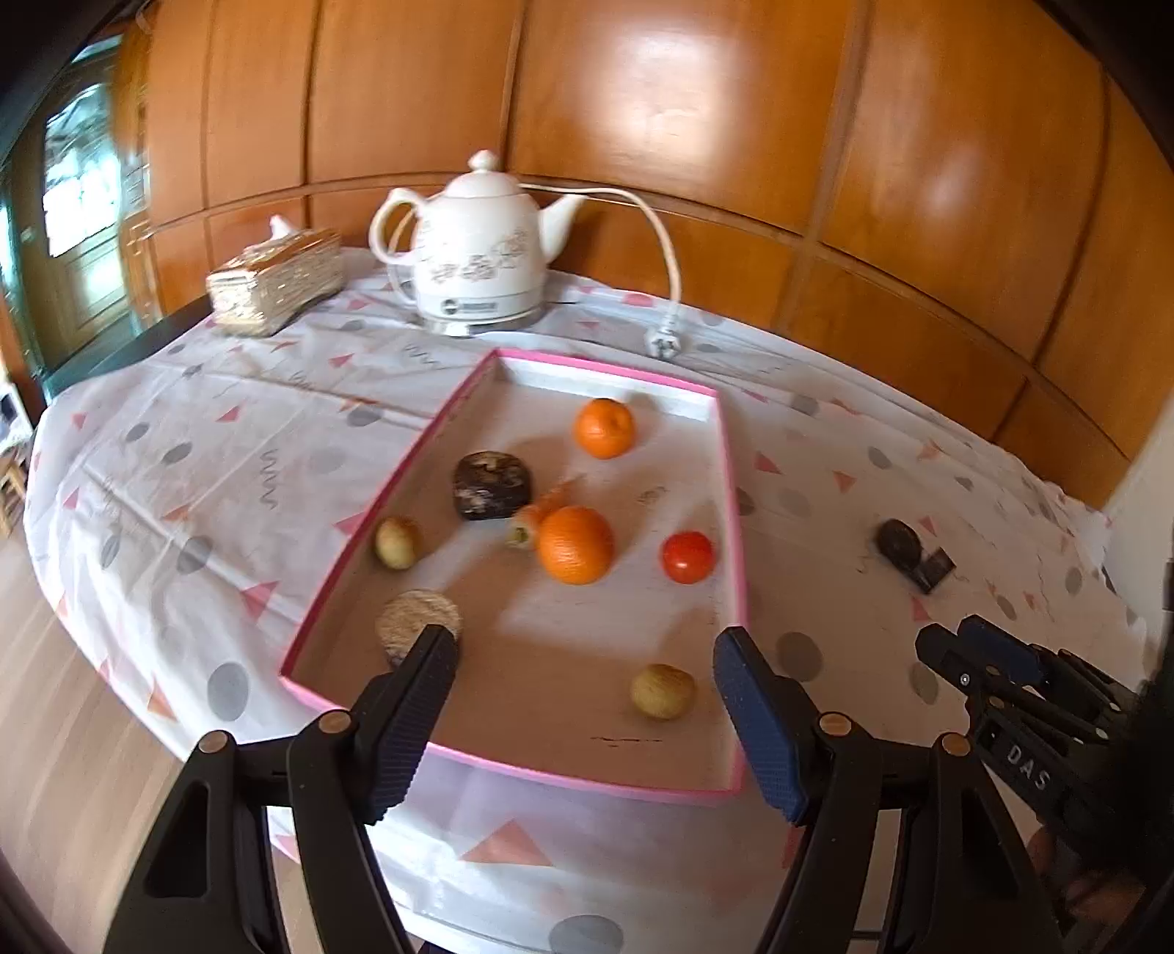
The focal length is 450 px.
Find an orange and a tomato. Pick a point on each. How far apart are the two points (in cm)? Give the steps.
Orange: pixel (577, 548), depth ≈ 20.7 cm
Tomato: pixel (687, 555), depth ≈ 22.4 cm
Offset across the image ≈ 5.6 cm
Depth offset = 22.4 - 20.7 = 1.7 cm
Straight-line distance = sqrt(offset across the image^2 + depth offset^2) = sqrt(5.6^2 + 1.7^2) = 5.9 cm
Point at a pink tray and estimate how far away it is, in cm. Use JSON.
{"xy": [552, 657], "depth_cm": 19.8}
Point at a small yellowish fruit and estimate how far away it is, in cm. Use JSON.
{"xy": [662, 690], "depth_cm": 17.1}
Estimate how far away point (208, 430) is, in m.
0.29
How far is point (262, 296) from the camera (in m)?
0.38
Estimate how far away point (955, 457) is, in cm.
42.2
